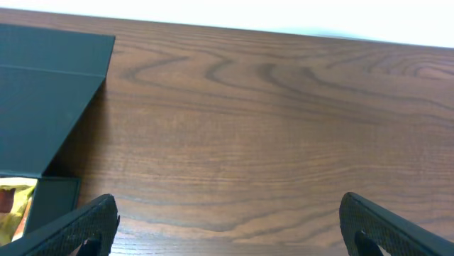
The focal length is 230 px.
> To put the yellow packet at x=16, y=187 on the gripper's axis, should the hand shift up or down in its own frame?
To aim directly at the yellow packet at x=16, y=187, the end effector must shift, in its own frame, down.
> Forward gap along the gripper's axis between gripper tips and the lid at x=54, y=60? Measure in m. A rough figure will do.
Measured along the approach axis, the fingertips are short of the lid at x=54, y=60 by 0.32 m.
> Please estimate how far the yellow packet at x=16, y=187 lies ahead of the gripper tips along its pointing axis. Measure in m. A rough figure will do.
In the pointing direction, the distance still to close between the jaws and the yellow packet at x=16, y=187 is 0.17 m.
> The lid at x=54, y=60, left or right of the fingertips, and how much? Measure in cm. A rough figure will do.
To line the gripper up with the lid at x=54, y=60, it needs to move 29 cm left.
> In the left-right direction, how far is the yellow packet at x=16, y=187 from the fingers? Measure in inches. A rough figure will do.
Centering the tool tip on the yellow packet at x=16, y=187 calls for a sideways translation of 11 in left.
